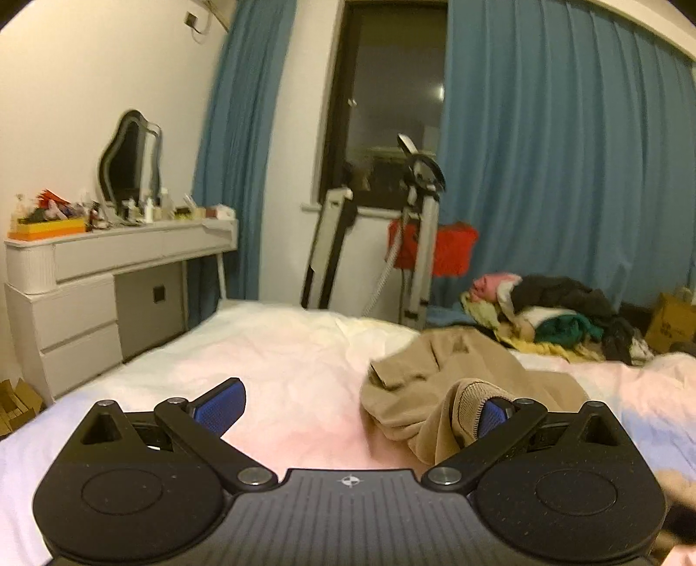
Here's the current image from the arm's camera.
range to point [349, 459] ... 29.1cm
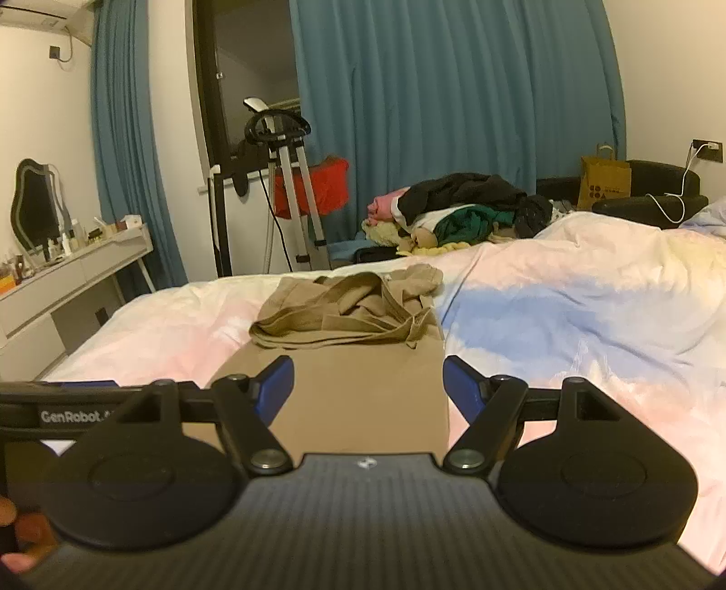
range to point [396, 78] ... 141.2cm
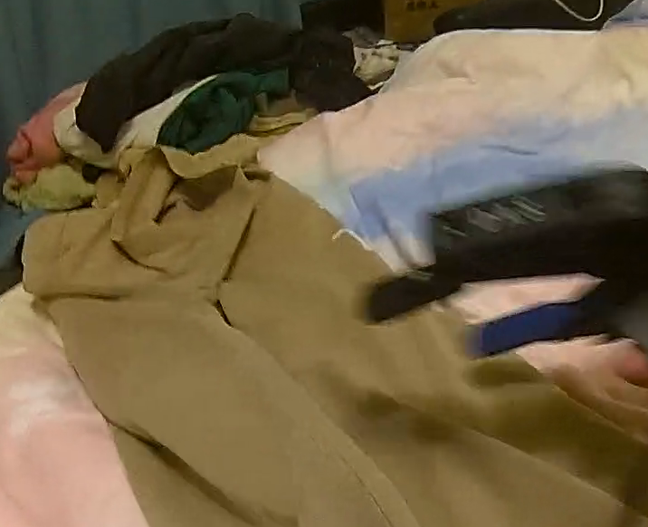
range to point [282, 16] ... 182.0cm
